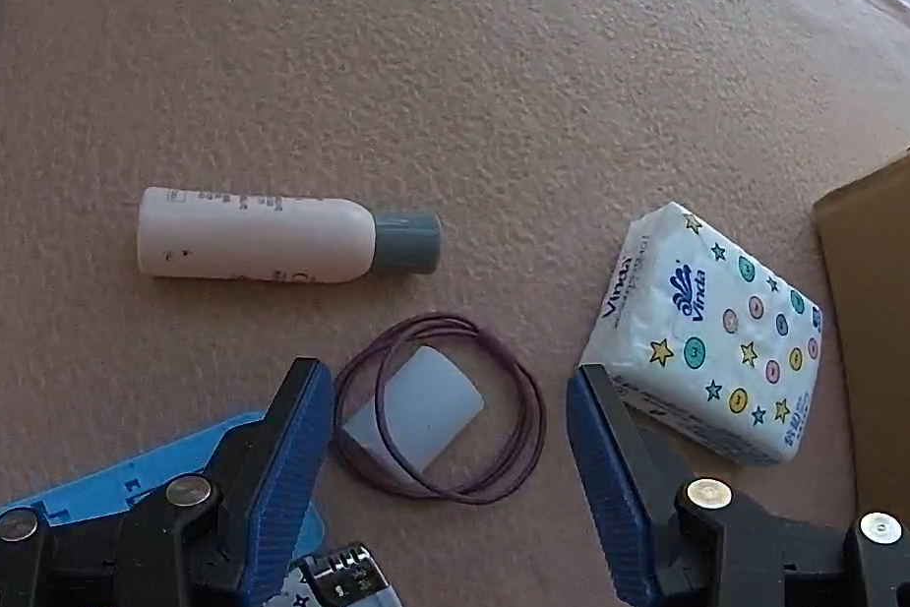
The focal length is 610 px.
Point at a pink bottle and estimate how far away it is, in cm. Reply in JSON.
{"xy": [188, 233], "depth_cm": 12.4}
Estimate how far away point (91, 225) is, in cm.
13.4
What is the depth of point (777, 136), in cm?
23.5
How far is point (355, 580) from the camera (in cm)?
11.9
